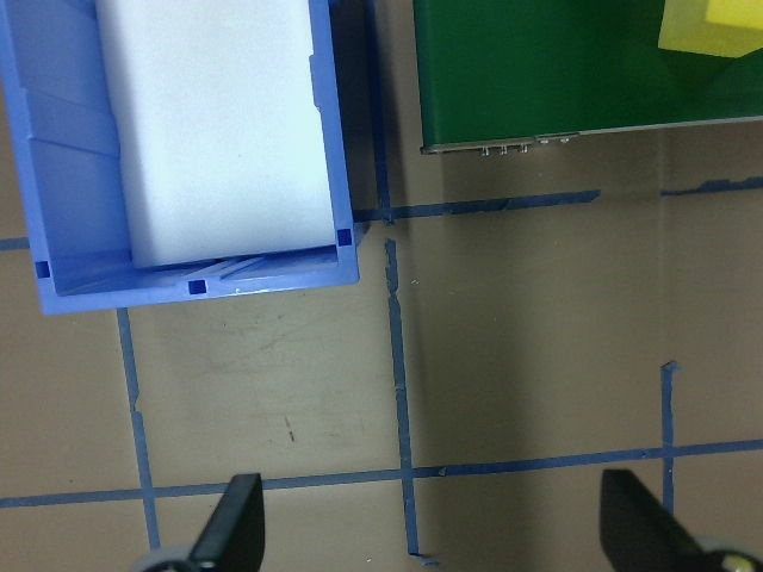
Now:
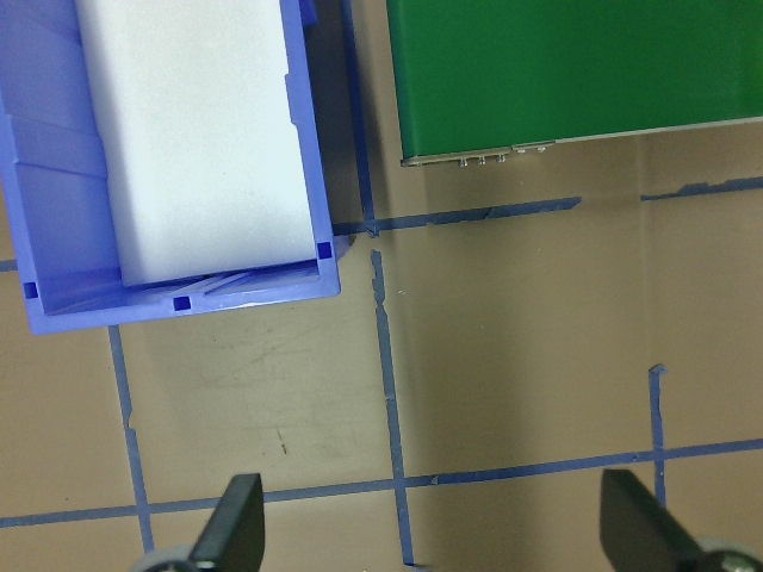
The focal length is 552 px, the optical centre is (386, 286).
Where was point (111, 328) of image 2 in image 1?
[120, 310]
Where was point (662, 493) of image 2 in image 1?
[669, 491]
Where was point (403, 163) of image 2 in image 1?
[423, 151]
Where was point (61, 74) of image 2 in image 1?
[76, 49]
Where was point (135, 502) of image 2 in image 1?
[140, 485]
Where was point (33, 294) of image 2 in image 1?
[45, 274]
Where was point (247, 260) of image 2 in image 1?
[260, 245]
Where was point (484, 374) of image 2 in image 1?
[496, 367]
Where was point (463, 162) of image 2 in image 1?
[484, 151]
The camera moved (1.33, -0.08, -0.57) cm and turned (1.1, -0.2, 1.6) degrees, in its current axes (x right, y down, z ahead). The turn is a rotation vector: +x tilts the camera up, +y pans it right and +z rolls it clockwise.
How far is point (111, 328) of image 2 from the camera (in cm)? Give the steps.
In image 1: (120, 310)
Lens distortion: small
Without the rotation = (120, 310) rotated by (-1.1, 0.2, -1.6) degrees = (123, 328)
Shift in x = 123 - 111 = 12 px
Pixels from centre = 123 - 386 = -263 px
Depth = (focal length * move right - pixels from centre * move ahead) / shift = (552 * 1.33 - (-263) * (-0.57)) / 12 = (734.16 - 149.91) / 12 = 584.25 / 12 = 48.7 cm
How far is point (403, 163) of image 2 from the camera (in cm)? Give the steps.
In image 1: (423, 151)
Lens distortion: small
Without the rotation = (423, 151) rotated by (-1.1, 0.2, -1.6) degrees = (421, 161)
Shift in x = 421 - 403 = 18 px
Pixels from centre = 421 - 386 = 35 px
Depth = (focal length * move right - pixels from centre * move ahead) / shift = (552 * 1.33 - 35 * (-0.57)) / 18 = (734.16 - (-19.95)) / 18 = 754.11 / 18 = 41.9 cm
